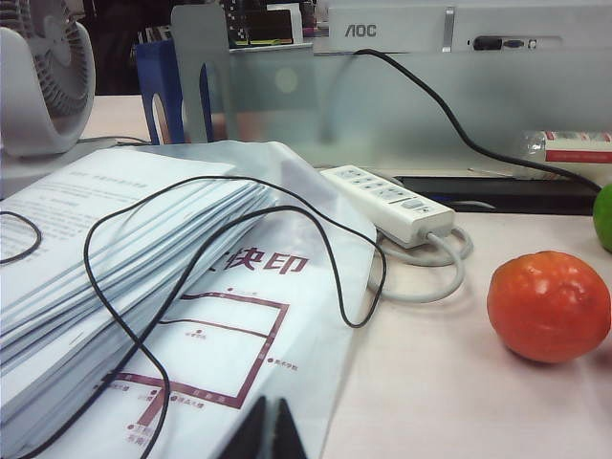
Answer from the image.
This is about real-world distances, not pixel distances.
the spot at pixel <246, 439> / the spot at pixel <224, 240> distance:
311 millimeters.
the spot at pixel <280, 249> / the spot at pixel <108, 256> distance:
149 millimeters.
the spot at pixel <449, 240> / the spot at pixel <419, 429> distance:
245 millimeters.
